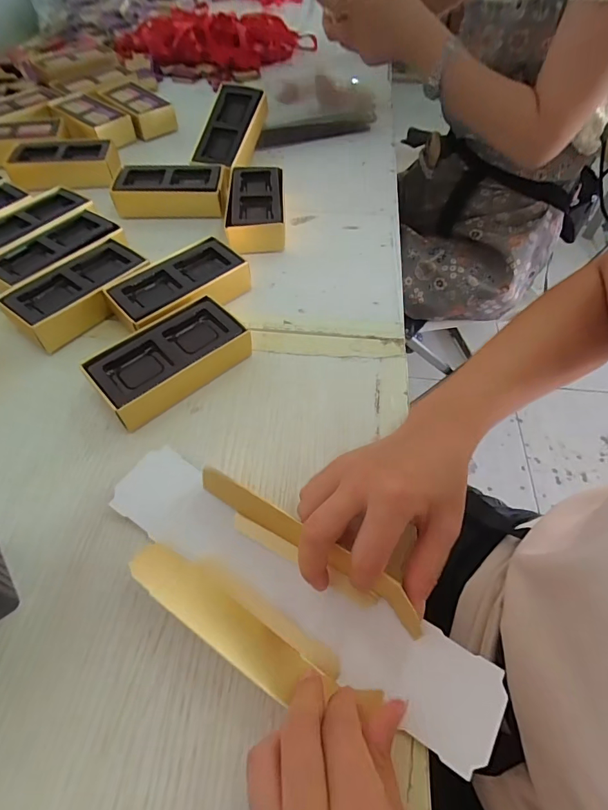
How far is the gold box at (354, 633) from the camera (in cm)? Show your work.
Opposite edges: (138, 462), (495, 736)
Actual size ≈ 25.8 cm
Size in the image = √((495 - 138)² + (736 - 462)²) = 450 px
Focal length ≈ 420 px
Distance = focal length · actual size / size in the image = 420 · 25.8 / 450 = 24.1 cm
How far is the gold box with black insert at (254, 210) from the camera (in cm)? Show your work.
Opposite edges: (254, 166), (254, 254)
Actual size ≈ 9.3 cm
Size in the image = 254 - 166 = 88 px
Distance = focal length · actual size / size in the image = 420 · 9.3 / 88 = 44.4 cm
